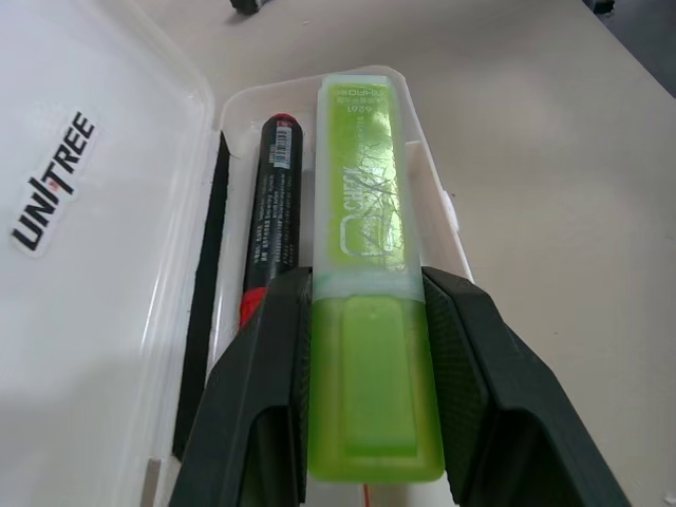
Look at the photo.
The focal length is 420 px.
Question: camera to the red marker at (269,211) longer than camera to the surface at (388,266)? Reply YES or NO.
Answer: YES.

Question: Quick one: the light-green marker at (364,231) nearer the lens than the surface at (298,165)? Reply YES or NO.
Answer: YES.

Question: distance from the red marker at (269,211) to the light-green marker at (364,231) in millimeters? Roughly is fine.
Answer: 58 mm.

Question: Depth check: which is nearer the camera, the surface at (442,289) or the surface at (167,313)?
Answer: The surface at (442,289).

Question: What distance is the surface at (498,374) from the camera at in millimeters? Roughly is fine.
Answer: 61 mm.

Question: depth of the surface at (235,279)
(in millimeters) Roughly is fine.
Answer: 151 mm.

